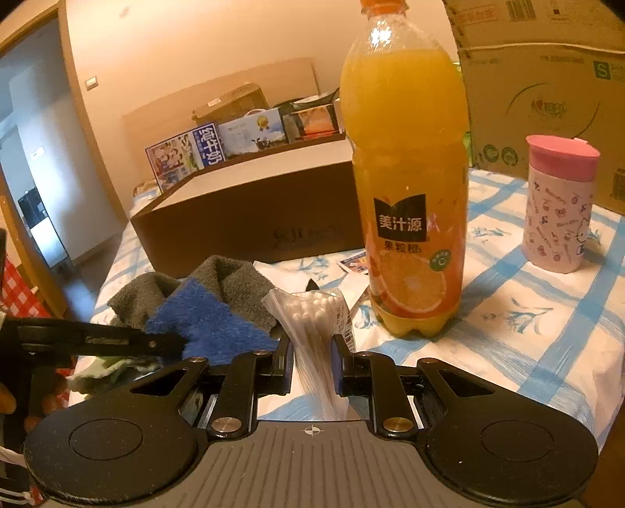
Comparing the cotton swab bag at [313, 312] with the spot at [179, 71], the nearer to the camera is the cotton swab bag at [313, 312].
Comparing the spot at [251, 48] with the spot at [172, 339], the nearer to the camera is the spot at [172, 339].
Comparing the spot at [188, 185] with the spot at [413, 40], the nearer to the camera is the spot at [413, 40].
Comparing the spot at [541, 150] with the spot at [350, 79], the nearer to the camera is the spot at [350, 79].
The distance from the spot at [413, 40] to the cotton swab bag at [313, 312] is 7 inches.
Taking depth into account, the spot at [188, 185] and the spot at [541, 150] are 23 inches apart.
